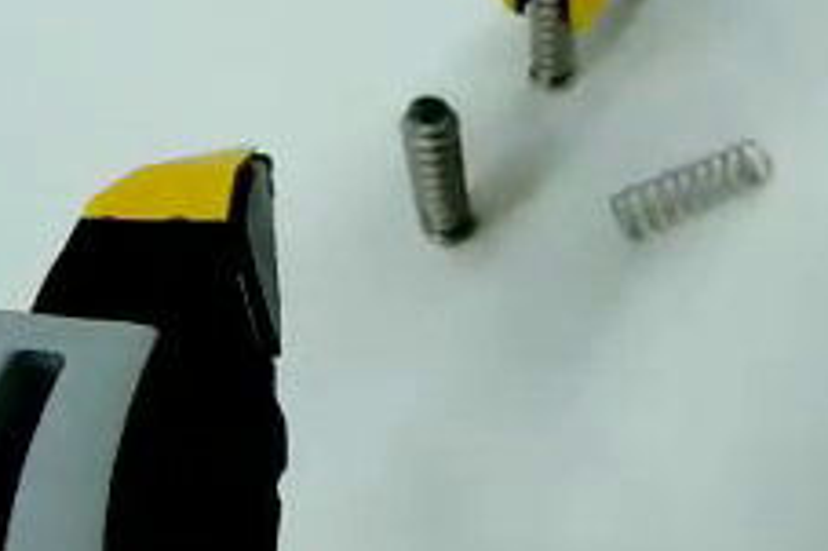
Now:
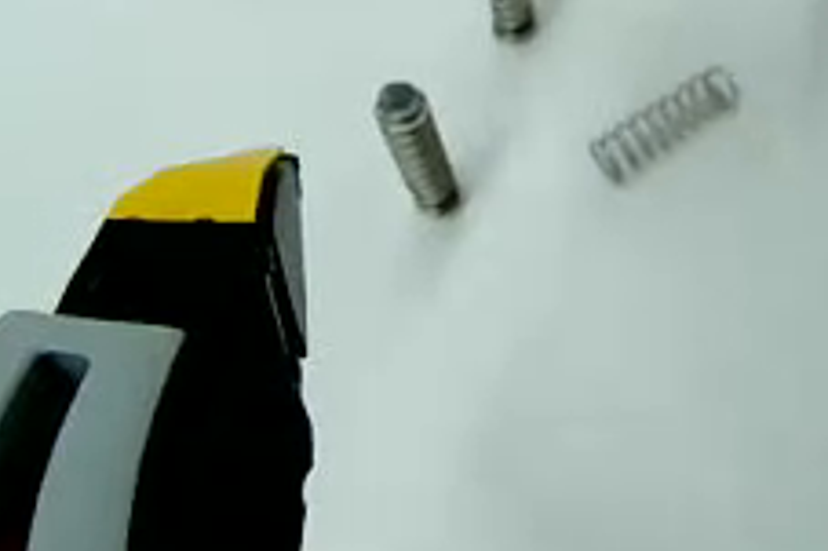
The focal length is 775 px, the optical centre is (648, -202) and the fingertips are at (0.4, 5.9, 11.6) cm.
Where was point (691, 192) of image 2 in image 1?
[712, 255]
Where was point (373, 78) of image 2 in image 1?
[406, 93]
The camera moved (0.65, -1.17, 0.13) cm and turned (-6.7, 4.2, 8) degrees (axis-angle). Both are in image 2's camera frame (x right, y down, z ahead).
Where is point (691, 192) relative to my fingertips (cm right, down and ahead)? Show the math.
In image 1: (712, 255)
Lens distortion: too large to triangulate
Depth ≈ 22.7 cm
Right of the camera ≈ 1.4 cm
Down from the camera ≈ 12.7 cm
From the fingertips = (right, down, depth) - fingertips = (1.4, 12.7, 22.7) - (0.4, 5.9, 11.6) = (1.0, 6.8, 11.1) cm
Between the fingers? no
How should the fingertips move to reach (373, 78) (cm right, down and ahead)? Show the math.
In image 1: (406, 93)
Lens distortion: too large to triangulate
Depth ≈ 26.0 cm
Right of the camera ≈ -10.1 cm
Down from the camera ≈ 10.3 cm
From the fingertips = (right, down, depth) - fingertips = (-10.1, 10.3, 26.0) - (0.4, 5.9, 11.6) = (-10.5, 4.4, 14.4) cm
Between the fingers? no
